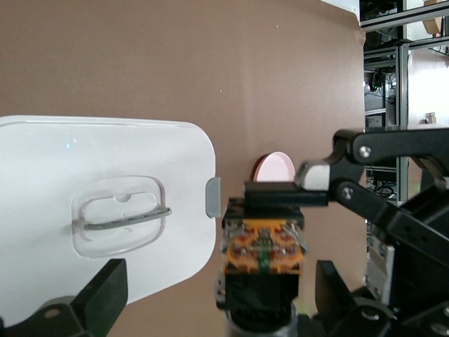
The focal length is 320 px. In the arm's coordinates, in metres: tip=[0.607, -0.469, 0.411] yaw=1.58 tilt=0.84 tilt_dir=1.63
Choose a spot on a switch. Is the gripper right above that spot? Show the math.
Switch: pixel (264, 253)
Spot straight below the gripper: (221, 277)
Error right in the picture ~ 0.006 m
Error up in the picture ~ 0.017 m
Picture right, in the arm's axes = (cos(yaw), sin(yaw)) = (cos(1.58), sin(1.58)) = (-0.009, 1.000)
Picture up, in the arm's axes = (-sin(yaw), cos(yaw)) = (-1.000, -0.009)
Move = error right * picture right + error up * picture up = 0.006 * (-0.009, 1.000) + 0.017 * (-1.000, -0.009) = (-0.017, 0.006) m
Target = tip + move = (0.607, -0.469) + (-0.017, 0.006) = (0.590, -0.463) m
Length of the move = sqrt((-0.017)**2 + 0.006**2) = 0.018 m
Lined up (within 0.02 m)? 0.018 < 0.02, so yes
